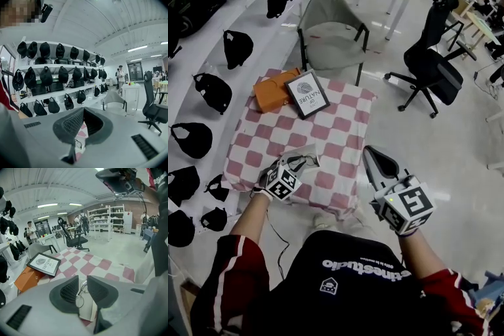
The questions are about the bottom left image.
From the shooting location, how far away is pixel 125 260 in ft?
3.59

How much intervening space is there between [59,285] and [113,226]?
449.8 centimetres

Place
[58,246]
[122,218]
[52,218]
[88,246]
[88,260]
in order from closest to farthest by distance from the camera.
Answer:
1. [88,260]
2. [58,246]
3. [88,246]
4. [122,218]
5. [52,218]

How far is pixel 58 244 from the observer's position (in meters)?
2.90

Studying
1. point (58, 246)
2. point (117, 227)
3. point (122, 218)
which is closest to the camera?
point (58, 246)

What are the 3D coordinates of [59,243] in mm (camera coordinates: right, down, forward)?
(-1573, -518, 2955)

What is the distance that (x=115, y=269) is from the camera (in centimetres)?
24.5

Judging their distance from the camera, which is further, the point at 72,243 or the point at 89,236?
the point at 89,236

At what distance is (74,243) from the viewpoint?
1.23 meters

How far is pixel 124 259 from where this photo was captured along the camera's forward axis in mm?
1134

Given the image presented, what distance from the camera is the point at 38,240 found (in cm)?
119.2

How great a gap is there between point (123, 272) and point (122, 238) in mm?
2885

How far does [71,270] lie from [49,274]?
142mm

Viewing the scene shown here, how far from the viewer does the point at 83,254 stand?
423mm

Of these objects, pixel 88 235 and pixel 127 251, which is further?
pixel 88 235

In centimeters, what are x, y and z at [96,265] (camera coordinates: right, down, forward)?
(7.8, 8.4, 29.6)

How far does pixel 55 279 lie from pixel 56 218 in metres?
6.76

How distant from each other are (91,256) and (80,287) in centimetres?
23.1

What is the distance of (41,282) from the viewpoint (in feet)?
0.75

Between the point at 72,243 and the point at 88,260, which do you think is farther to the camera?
the point at 72,243

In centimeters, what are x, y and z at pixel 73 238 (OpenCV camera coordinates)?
(-33.1, -41.9, 153.9)

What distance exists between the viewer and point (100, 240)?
238.5cm

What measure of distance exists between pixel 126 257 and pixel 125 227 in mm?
2939
